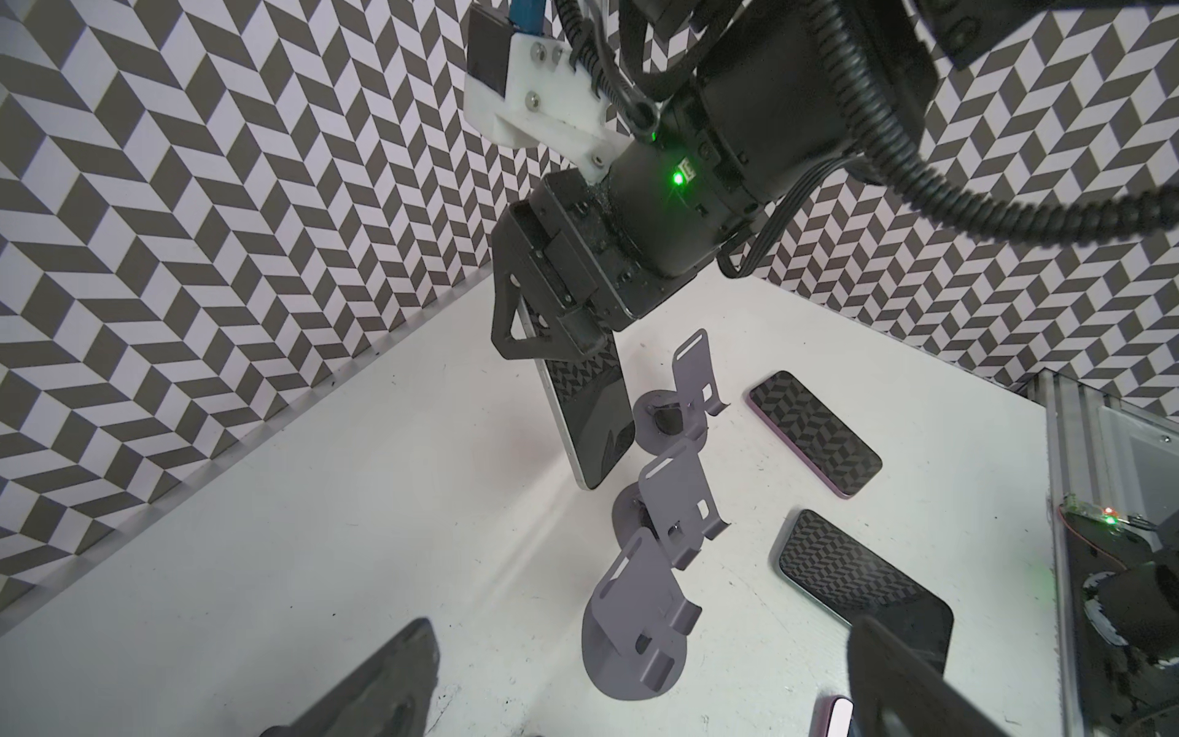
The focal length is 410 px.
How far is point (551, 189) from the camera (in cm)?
16.4
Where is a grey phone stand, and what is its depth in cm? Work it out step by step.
Location: (661, 423)
Opposite edges: (648, 451), (712, 368)
Size in the image = √((712 − 648)² + (451 − 368)²) = 105 px
True size ≈ 10.5 cm
Distance from the camera = focal length × true size ÷ size in the image = 410 × 10.5 ÷ 105 = 41.0 cm
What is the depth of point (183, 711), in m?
0.278
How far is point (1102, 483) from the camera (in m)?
0.453
